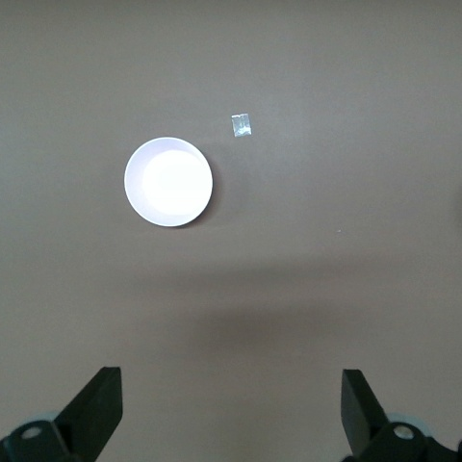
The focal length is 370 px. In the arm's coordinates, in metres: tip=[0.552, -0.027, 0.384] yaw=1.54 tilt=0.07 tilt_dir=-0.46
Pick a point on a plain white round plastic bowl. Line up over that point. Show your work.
Plain white round plastic bowl: at (167, 177)
Spot straight below the gripper: (258, 237)
Offset right in the image ≈ -0.128 m
Offset up in the image ≈ 0.090 m
Image right, in the arm's axes = (cos(yaw), sin(yaw)) = (cos(1.54), sin(1.54)) = (0.031, 1.000)
Image up, in the arm's axes = (-sin(yaw), cos(yaw)) = (-1.000, 0.031)
Move = offset right * image right + offset up * image up = -0.128 * (0.031, 1.000) + 0.090 * (-1.000, 0.031) = (-0.094, -0.125) m
New position = tip + move = (0.552, -0.027) + (-0.094, -0.125) = (0.458, -0.152) m
Distance to move = sqrt((-0.094)^2 + (-0.125)^2) = 0.156 m
Lined up before moving (within 0.02 m)? 0.156 >= 0.02, so no
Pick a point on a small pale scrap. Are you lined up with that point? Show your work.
Small pale scrap: at (242, 129)
Spot straight below the gripper: (258, 237)
Offset right in the image ≈ -0.020 m
Offset up in the image ≈ 0.156 m
Image right, in the arm's axes = (cos(yaw), sin(yaw)) = (cos(1.54), sin(1.54)) = (0.031, 1.000)
Image up, in the arm's axes = (-sin(yaw), cos(yaw)) = (-1.000, 0.031)
Move = offset right * image right + offset up * image up = -0.020 * (0.031, 1.000) + 0.156 * (-1.000, 0.031) = (-0.157, -0.015) m
New position = tip + move = (0.552, -0.027) + (-0.157, -0.015) = (0.395, -0.042) m
Distance to move = sqrt((-0.157)^2 + (-0.015)^2) = 0.158 m
Lined up (within 0.02 m)? 0.158 >= 0.02, so no
